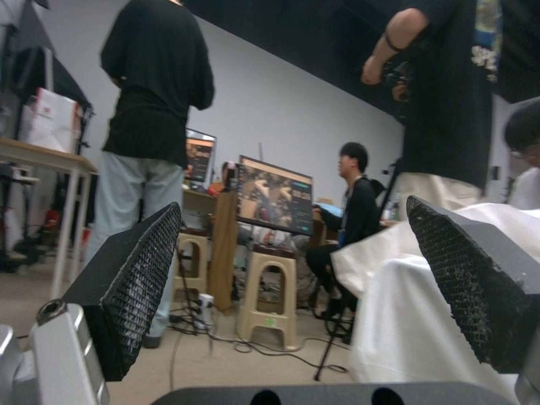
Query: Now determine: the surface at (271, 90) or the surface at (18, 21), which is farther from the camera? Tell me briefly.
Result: Probably the surface at (271, 90).
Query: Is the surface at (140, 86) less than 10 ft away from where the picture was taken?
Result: yes
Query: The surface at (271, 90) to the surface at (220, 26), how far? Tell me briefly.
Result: Around 3.8 ft, point to point.
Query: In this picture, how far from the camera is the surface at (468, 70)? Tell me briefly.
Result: 2.8 ft.
